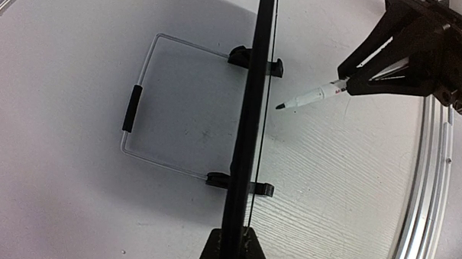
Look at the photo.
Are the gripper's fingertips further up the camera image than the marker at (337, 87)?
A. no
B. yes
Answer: A.
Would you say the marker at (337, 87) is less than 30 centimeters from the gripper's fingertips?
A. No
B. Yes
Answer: B.
